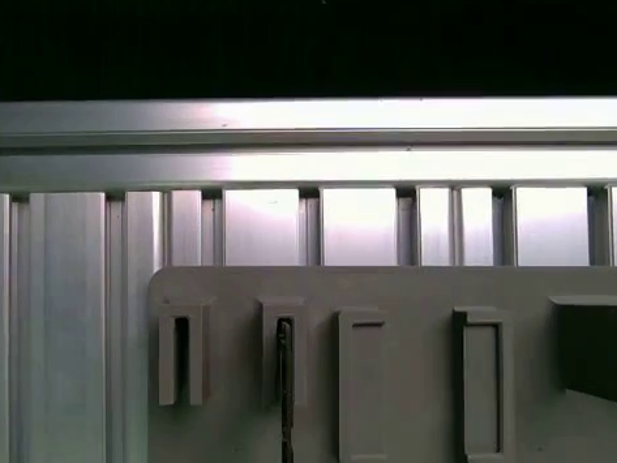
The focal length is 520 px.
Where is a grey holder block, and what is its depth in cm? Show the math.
Position in the image: (483, 330)
Endpoints: (455, 388), (512, 387)
Apparent size = sqrt((512 - 455)^2 + (388 - 387)^2) = 57 px
Real size: about 2.0 cm
Distance from the camera = focal length * real size / apparent size = 520 * 2.0 / 57 = 18.2 cm
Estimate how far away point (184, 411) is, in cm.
20.3
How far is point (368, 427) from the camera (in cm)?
19.4
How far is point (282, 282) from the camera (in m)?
0.204
